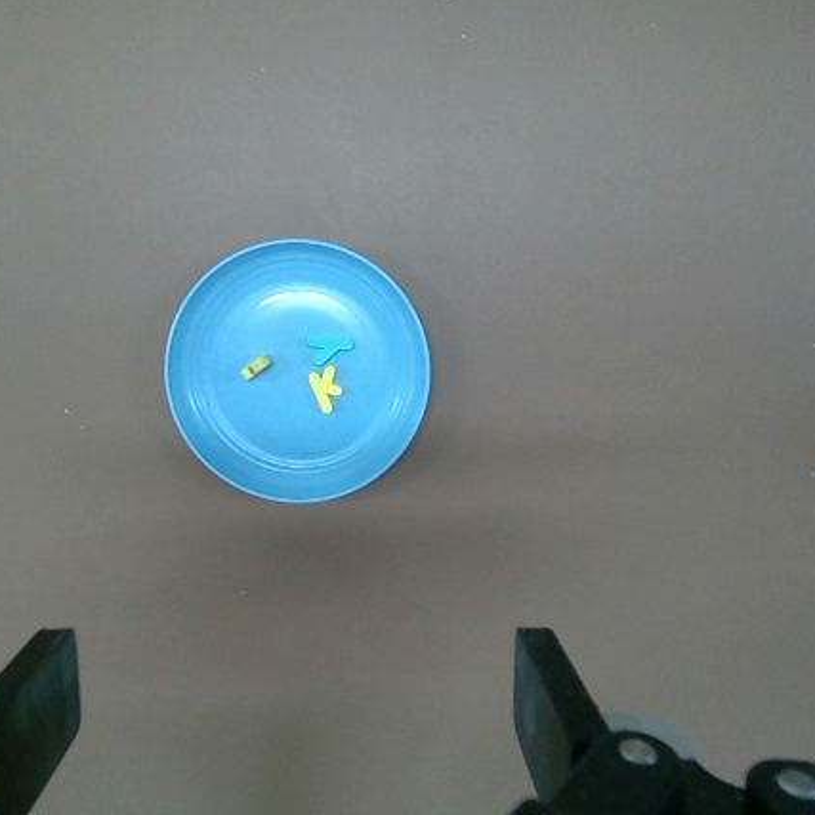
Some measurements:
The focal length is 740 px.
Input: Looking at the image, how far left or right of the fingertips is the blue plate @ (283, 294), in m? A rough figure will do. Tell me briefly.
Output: Approximately 0.04 meters left.
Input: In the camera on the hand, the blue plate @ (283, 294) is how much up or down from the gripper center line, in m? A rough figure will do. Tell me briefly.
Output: Around 0.08 meters up, I think.
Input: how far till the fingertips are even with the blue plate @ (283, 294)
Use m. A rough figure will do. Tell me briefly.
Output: Approx. 0.40 meters.
